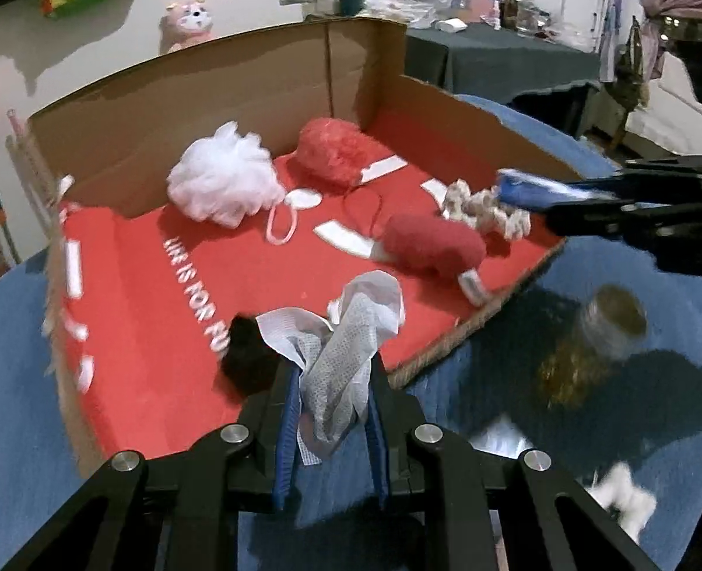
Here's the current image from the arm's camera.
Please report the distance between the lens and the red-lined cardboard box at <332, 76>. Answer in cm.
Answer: ~31.9 cm
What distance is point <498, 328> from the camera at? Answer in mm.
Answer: ~226 mm
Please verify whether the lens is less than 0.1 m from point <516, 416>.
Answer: nope
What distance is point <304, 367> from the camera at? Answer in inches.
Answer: ~4.7 in
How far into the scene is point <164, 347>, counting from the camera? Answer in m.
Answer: ~0.201 m
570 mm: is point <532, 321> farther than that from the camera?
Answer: nope
